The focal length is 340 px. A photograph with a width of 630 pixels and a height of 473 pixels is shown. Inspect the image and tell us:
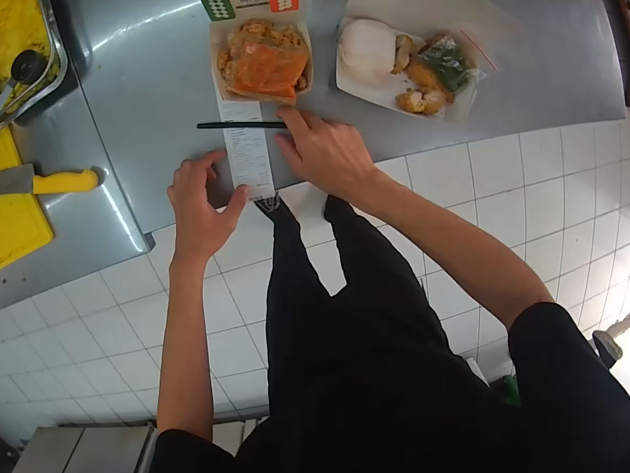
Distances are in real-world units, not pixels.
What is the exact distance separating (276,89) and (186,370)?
0.371m

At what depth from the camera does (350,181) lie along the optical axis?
40.1 centimetres

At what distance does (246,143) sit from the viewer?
1.507ft

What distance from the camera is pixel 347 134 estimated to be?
1.307 feet

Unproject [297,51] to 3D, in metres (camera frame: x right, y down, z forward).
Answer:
(-0.013, -0.227, 0.373)

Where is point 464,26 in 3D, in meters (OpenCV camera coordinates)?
(0.190, -0.256, 0.326)

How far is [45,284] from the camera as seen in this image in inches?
20.42

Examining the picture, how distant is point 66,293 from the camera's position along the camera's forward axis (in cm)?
144.2

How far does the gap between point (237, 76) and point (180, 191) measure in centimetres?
17.5

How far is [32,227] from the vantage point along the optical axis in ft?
1.498

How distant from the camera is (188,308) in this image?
41.0 cm

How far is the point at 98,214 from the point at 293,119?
0.344 metres

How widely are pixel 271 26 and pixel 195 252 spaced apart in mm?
313

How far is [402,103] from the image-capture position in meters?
0.411

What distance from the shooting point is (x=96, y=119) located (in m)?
0.425

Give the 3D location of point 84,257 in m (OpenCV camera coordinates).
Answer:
(-0.402, 0.029, 0.496)

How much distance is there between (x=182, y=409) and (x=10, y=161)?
20.50 inches
